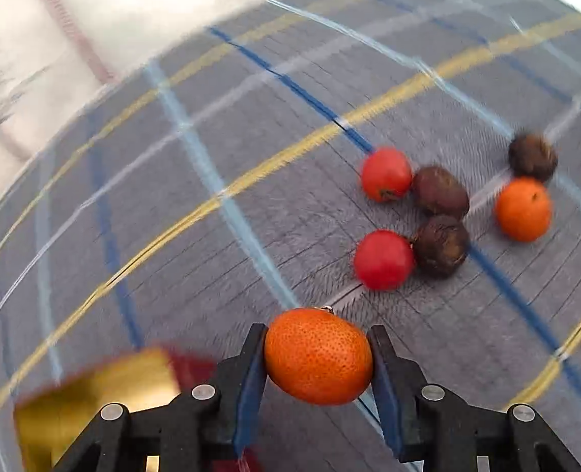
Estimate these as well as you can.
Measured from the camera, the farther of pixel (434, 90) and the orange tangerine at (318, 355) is pixel (434, 90).
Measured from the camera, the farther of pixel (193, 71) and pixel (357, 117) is pixel (193, 71).
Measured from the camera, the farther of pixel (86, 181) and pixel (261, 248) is pixel (86, 181).
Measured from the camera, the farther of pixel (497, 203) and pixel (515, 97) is pixel (515, 97).
